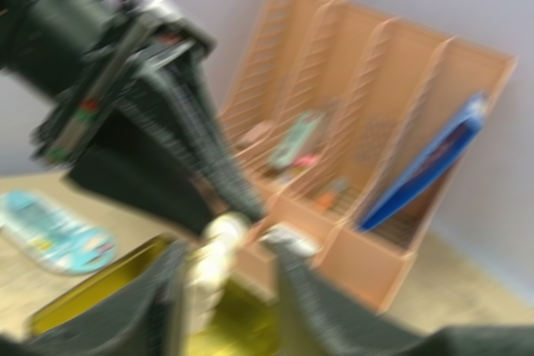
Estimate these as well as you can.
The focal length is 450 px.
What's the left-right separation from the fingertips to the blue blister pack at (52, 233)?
202 millimetres to the left

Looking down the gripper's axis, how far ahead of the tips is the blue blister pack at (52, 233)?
205 millimetres

